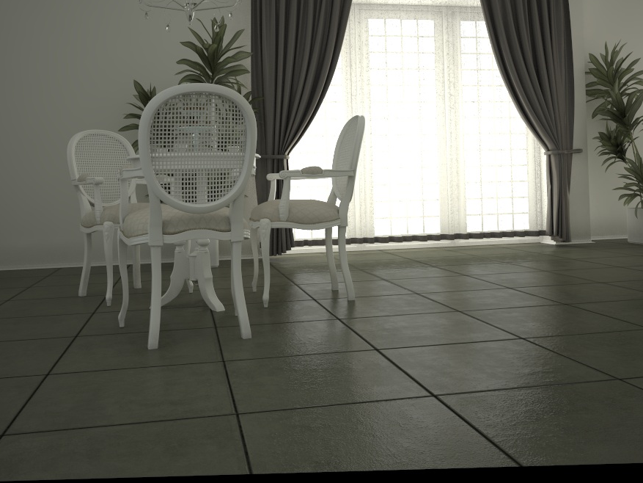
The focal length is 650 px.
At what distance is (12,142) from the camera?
557 centimetres

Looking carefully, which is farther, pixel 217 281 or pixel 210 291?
pixel 217 281

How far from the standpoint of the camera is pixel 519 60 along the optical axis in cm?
624

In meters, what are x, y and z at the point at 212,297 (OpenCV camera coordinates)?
(-0.58, 0.30, 3.49)

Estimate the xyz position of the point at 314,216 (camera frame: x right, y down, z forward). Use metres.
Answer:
(-0.04, -0.14, 3.55)

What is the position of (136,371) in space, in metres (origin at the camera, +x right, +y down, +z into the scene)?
(-0.65, 0.46, 2.32)

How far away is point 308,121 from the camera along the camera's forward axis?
5.93m

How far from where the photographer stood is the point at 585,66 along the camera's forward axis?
7.01 meters

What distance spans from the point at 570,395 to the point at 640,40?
21.2ft

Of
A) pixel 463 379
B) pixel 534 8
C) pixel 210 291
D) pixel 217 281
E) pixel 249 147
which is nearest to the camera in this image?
pixel 463 379

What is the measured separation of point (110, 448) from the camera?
1639 millimetres

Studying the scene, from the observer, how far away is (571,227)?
22.2 ft

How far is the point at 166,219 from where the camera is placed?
2689 mm

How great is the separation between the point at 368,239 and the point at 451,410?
4.42 m

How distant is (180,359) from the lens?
2.47 m

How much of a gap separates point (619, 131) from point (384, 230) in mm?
2622

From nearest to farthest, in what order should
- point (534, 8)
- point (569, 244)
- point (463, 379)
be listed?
point (463, 379)
point (534, 8)
point (569, 244)

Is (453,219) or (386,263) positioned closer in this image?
(386,263)

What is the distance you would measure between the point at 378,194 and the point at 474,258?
114cm

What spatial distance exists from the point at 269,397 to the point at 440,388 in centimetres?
53

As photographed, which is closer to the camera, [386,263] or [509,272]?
[509,272]

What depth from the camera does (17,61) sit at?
5526 mm

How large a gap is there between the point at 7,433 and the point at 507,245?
225 inches
